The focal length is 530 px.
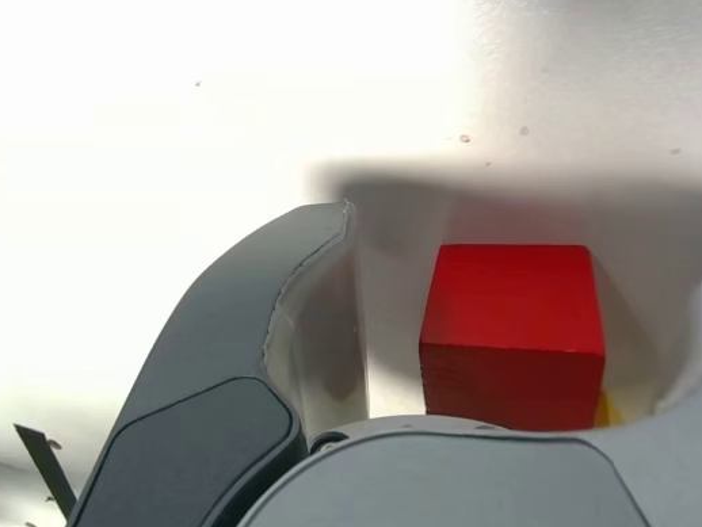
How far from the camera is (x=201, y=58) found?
13.7cm

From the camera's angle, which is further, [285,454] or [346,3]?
[346,3]

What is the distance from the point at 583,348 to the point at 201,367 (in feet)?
0.25

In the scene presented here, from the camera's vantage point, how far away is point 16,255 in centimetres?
20.5

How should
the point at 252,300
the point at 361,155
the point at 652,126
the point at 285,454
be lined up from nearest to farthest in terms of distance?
the point at 285,454, the point at 252,300, the point at 652,126, the point at 361,155

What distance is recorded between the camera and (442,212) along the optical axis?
0.477ft

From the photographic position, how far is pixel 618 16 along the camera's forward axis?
0.11 meters

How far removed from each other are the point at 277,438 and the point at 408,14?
9.5 centimetres

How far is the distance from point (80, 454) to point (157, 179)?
0.695ft

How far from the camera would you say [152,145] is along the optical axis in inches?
6.20

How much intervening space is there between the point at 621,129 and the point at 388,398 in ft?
0.40

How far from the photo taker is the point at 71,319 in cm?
22.2

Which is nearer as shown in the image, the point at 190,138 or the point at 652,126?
the point at 652,126

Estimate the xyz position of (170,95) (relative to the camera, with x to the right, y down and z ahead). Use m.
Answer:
(-0.050, -0.047, 0.146)

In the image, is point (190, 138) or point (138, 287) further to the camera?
point (138, 287)

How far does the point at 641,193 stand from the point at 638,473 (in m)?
0.09

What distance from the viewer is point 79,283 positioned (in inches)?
8.13

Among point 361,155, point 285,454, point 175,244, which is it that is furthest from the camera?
point 175,244

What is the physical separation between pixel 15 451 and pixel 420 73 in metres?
0.34

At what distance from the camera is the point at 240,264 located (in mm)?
97

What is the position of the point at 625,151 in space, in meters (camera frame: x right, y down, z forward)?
(0.064, -0.026, 0.123)

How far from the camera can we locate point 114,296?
205mm

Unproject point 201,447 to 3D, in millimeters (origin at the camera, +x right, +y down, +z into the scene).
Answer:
(-19, 23, 67)
